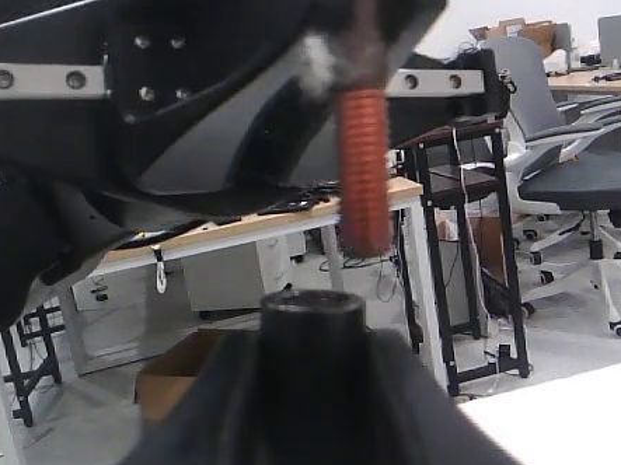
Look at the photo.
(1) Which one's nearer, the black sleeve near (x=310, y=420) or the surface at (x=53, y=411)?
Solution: the black sleeve near (x=310, y=420)
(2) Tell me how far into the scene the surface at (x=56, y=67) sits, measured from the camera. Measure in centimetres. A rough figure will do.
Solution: 15 centimetres
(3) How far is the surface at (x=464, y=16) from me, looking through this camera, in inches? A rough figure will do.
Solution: 172 inches
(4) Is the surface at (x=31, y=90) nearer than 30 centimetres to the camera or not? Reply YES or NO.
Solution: YES
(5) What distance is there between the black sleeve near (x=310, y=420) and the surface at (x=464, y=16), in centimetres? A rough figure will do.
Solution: 461 centimetres
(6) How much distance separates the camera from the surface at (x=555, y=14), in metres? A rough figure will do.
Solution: 4.36 metres
